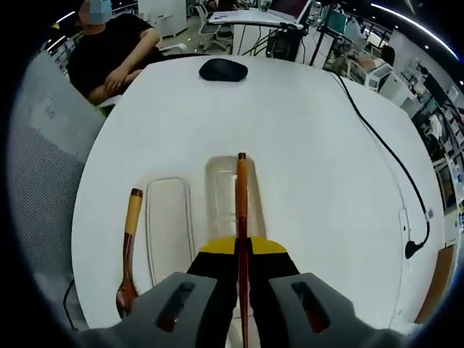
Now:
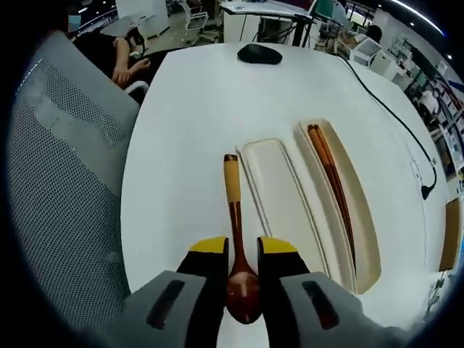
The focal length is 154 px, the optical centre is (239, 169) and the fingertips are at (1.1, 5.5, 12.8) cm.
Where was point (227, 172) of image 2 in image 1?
[129, 206]
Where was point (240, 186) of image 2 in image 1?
[137, 221]
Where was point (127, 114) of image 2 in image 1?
[92, 129]
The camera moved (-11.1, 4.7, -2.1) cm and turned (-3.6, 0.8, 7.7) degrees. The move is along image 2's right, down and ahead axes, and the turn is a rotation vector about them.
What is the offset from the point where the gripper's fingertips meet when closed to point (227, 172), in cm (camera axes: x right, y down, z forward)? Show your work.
Same point in image 1: (129, 206)
Lens distortion: too large to triangulate
Depth ≈ 16.5 cm
Right of the camera = (x − centre x) × depth / focal length = (227 − 239) × 16.5 / 154 = -1.3 cm
Down from the camera = (y − centre y) × depth / focal length = (172 − 169) × 16.5 / 154 = 0.3 cm
From the fingertips = (right, down, depth) − fingertips = (-1.3, 0.3, 16.5) − (1.1, 5.5, 12.8) = (-2.4, -5.2, 3.7) cm
Between the fingers? no
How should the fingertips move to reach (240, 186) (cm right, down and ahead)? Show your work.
Same point in image 1: (137, 221)
Lens distortion: too large to triangulate
Depth ≈ 16.3 cm
Right of the camera = (x − centre x) × depth / focal length = (240 − 239) × 16.3 / 154 = 0.1 cm
Down from the camera = (y − centre y) × depth / focal length = (186 − 169) × 16.3 / 154 = 1.8 cm
From the fingertips = (right, down, depth) − fingertips = (0.1, 1.8, 16.3) − (1.1, 5.5, 12.8) = (-1.0, -3.7, 3.5) cm
Between the fingers? no
